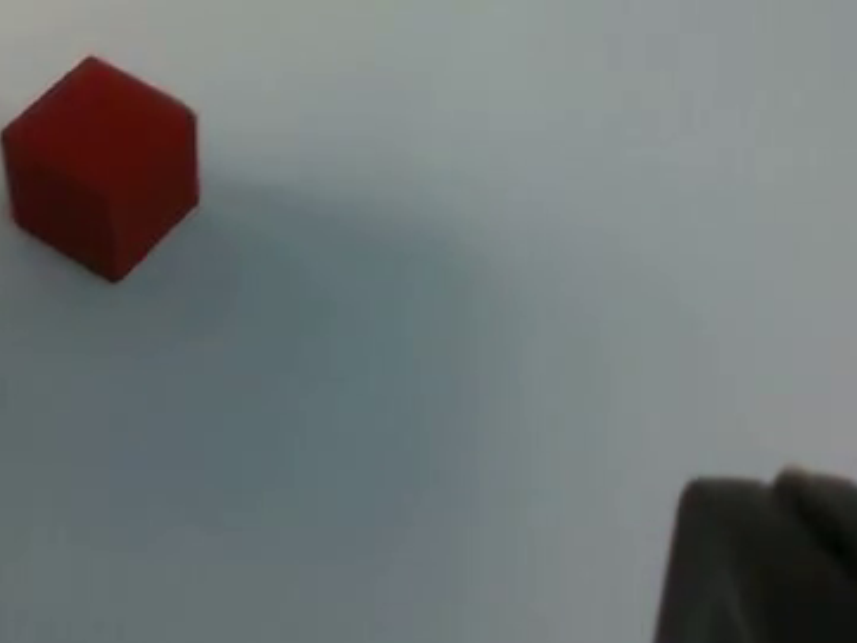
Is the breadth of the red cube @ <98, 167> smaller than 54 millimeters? No
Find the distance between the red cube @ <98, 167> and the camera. It's 487 millimeters away.
